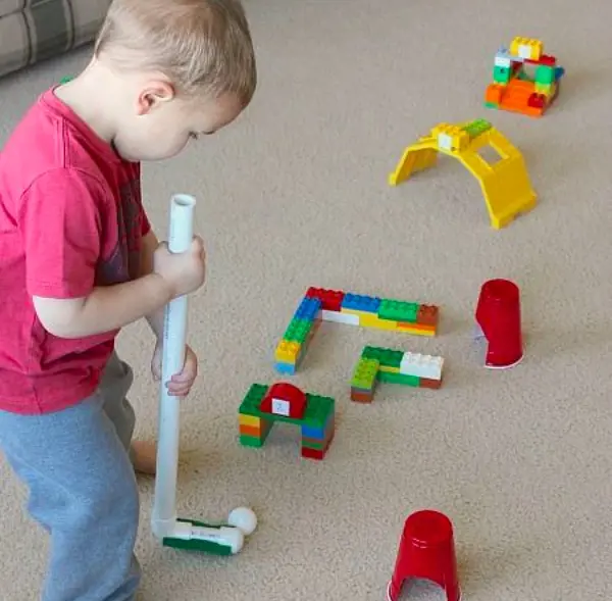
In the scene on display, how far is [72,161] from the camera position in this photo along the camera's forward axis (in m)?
0.95

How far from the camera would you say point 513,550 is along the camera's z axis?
1.34 meters

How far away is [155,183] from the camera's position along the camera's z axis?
6.51 feet

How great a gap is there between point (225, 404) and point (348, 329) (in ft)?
0.80

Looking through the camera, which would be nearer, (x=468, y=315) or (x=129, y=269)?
(x=129, y=269)

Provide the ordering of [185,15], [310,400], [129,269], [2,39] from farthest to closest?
[2,39] → [310,400] → [129,269] → [185,15]

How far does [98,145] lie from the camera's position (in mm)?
995

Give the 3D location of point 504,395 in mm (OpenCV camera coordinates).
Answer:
(277, 133, 1560)

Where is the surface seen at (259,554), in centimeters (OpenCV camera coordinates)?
(-6, 30, 133)

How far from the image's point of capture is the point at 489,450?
147 cm

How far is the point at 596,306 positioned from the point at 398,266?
12.5 inches

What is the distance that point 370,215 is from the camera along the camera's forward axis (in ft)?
6.32

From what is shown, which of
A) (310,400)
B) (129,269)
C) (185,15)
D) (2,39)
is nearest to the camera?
(185,15)

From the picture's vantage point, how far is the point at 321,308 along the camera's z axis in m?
1.68

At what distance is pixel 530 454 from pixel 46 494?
25.5 inches

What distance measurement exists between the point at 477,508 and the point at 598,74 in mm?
1304

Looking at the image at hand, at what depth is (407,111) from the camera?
223cm

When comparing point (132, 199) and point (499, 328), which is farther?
point (499, 328)

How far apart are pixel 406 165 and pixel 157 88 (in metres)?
1.10

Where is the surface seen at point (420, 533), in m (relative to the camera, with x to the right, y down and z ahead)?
(0.13, 0.25, 1.22)

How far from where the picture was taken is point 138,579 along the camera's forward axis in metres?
1.24

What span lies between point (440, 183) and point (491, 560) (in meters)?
0.87

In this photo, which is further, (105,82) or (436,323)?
(436,323)
